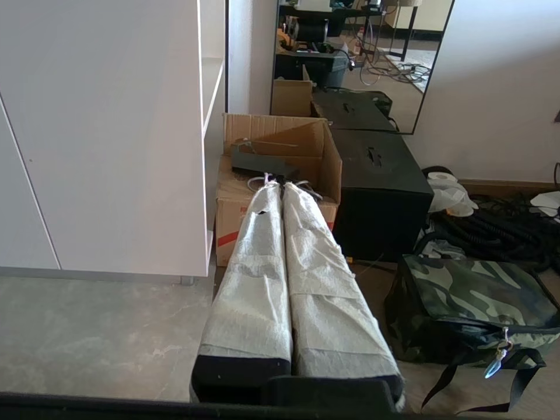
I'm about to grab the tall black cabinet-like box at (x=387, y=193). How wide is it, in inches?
9.2 inches.
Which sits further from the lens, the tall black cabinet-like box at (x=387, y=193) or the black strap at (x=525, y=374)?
The tall black cabinet-like box.
